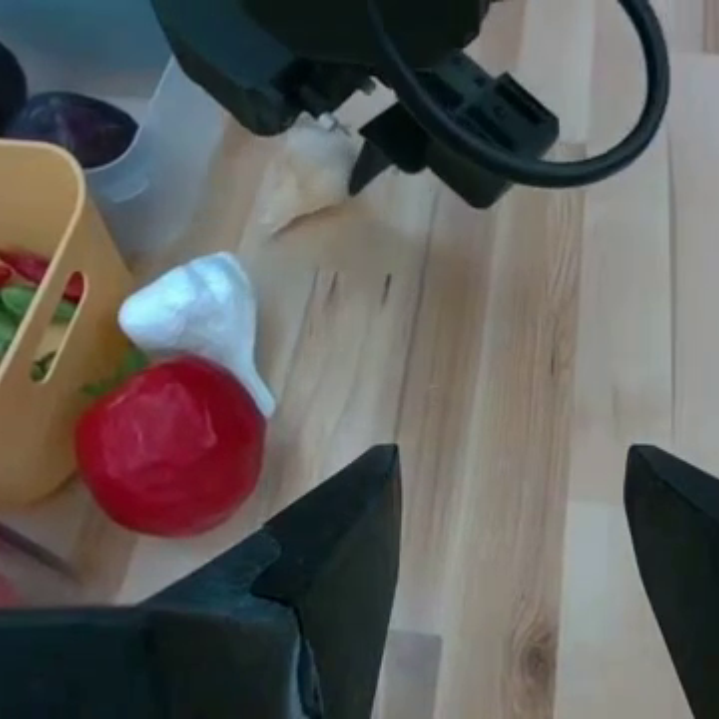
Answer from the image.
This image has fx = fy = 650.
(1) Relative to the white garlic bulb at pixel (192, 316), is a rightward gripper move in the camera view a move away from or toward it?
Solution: away from
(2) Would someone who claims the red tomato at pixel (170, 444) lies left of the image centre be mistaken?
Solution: no
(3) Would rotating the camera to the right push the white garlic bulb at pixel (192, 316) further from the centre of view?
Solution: yes
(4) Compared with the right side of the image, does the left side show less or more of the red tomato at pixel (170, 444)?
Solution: more
